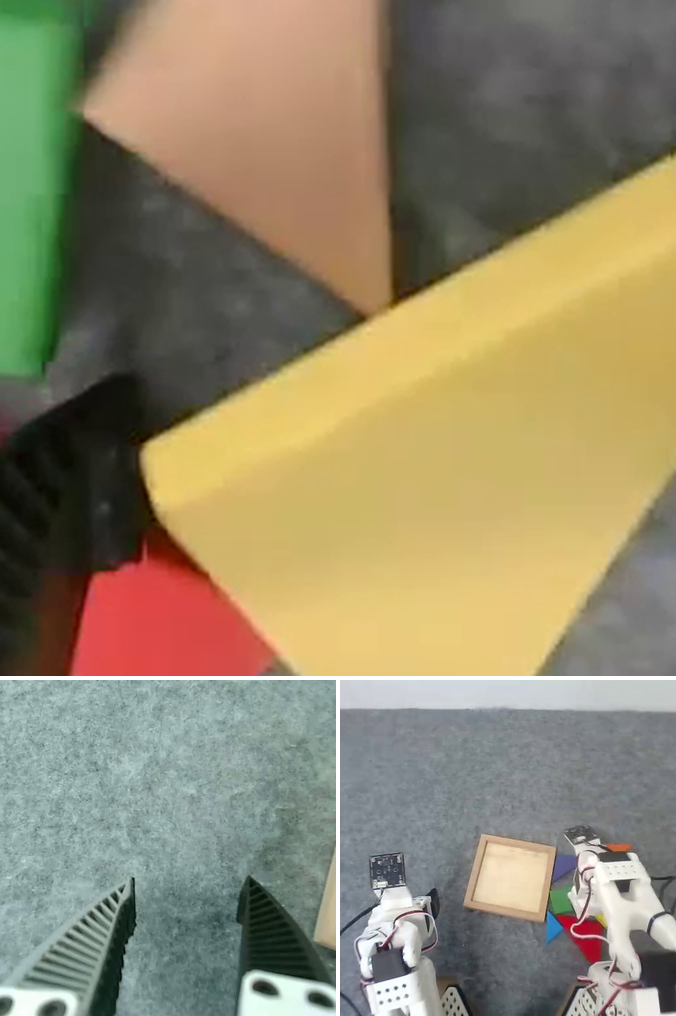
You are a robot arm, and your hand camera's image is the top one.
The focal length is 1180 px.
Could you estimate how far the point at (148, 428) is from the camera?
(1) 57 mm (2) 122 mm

(2) 122 mm

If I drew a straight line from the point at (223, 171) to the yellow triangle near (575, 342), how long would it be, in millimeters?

31 mm

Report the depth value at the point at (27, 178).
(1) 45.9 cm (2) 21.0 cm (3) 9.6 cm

(3) 9.6 cm

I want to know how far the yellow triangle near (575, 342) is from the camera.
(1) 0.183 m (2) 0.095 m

(2) 0.095 m

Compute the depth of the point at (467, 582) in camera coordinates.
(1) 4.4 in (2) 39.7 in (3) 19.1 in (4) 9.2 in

(1) 4.4 in

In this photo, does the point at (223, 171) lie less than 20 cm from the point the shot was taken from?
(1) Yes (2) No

(1) Yes

